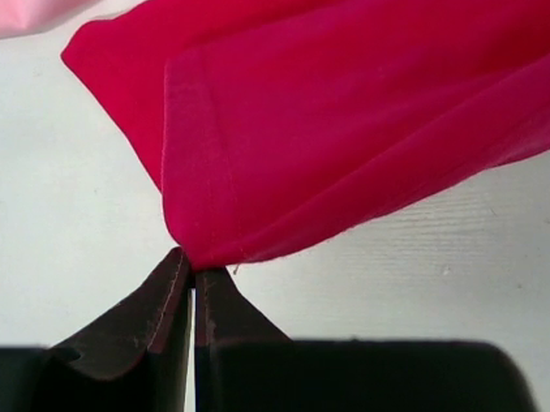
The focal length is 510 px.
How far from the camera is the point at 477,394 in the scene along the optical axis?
1.35 inches

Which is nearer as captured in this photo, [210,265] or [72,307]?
[210,265]

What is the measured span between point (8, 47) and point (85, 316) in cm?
20.0

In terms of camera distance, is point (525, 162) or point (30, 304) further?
point (30, 304)

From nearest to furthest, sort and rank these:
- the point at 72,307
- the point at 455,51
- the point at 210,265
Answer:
1. the point at 210,265
2. the point at 455,51
3. the point at 72,307

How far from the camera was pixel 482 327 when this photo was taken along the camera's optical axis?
0.31 meters

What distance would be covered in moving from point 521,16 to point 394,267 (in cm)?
14.6

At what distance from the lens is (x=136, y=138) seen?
1.049ft

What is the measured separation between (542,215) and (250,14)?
19.0 cm

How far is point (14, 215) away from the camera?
1.182 feet

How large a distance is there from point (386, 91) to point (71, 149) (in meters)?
0.21

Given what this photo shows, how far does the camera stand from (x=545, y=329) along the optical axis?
0.30 m

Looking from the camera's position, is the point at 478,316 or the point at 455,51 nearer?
the point at 455,51

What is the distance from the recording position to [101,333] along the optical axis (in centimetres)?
8.2

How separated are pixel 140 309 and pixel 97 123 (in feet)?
0.85

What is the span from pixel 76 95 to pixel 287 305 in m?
0.19

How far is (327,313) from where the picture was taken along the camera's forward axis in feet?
1.07

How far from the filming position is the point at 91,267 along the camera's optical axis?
35.7cm

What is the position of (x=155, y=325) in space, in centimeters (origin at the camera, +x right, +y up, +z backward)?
(-2.1, -2.1, -8.7)

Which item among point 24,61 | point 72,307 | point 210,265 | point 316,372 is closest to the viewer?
point 316,372

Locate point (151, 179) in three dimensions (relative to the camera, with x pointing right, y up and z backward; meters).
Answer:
(-0.081, 0.017, -0.327)

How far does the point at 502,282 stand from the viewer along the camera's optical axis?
0.975 feet

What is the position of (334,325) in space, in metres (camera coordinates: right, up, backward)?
(0.036, -0.075, -0.328)
